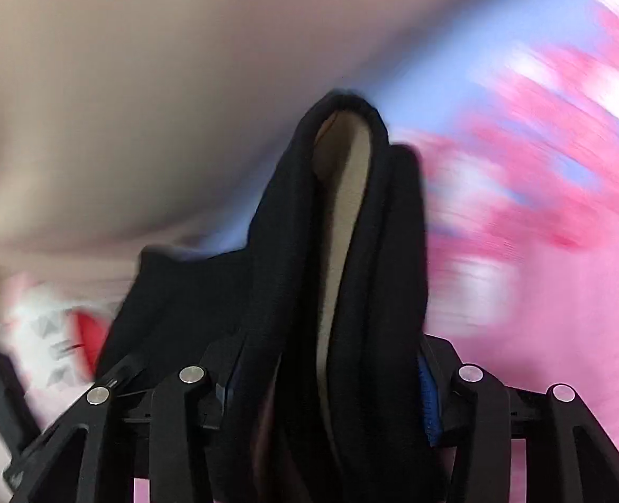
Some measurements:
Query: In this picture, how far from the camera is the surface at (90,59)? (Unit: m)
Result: Roughly 0.128 m from the viewpoint.
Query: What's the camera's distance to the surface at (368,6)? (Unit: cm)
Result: The camera is 14.7 cm from the surface at (368,6).
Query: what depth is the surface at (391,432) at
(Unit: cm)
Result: Roughly 7.6 cm from the viewpoint.
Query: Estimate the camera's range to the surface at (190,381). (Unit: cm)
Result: Roughly 7.7 cm from the viewpoint.
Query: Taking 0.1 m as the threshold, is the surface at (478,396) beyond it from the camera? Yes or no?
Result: No
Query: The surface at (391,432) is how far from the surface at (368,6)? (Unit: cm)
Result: Best guess: 20.1 cm.
